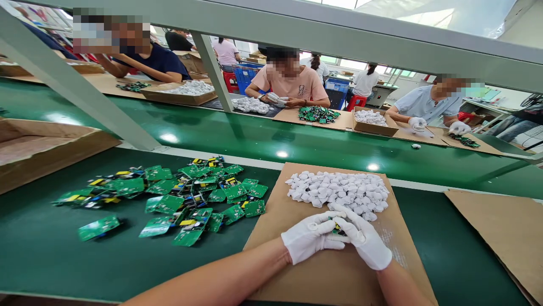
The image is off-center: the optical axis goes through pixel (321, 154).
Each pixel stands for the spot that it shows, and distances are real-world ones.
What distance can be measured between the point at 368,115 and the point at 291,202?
0.866 m

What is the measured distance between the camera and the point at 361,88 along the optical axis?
9.156 feet

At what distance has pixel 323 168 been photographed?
0.444m

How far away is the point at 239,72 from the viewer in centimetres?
252.0

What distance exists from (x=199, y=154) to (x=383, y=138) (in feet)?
2.899

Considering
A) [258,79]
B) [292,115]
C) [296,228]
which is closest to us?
[296,228]

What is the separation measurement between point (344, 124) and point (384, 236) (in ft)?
2.424

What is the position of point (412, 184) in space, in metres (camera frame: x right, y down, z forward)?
(0.333, 0.146, 0.485)

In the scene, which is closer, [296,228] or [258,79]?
[296,228]

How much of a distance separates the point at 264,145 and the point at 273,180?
0.959 meters

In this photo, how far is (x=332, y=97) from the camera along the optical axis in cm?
277.9

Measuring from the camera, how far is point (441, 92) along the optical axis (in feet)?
3.519

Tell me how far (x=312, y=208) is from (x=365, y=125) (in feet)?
2.156

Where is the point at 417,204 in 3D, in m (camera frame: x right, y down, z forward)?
(0.306, 0.211, 0.424)

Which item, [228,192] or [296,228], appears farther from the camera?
[228,192]

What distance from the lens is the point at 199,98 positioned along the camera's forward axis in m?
0.759

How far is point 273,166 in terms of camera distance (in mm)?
457

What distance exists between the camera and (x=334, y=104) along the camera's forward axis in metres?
2.873

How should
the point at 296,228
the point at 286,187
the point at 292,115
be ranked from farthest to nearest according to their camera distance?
the point at 292,115 > the point at 286,187 > the point at 296,228

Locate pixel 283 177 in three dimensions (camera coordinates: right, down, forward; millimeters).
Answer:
(-123, 98, 422)

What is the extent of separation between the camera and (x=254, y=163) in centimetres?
45.8

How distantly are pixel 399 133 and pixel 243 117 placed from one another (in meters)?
1.005

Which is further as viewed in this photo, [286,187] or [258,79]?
[258,79]
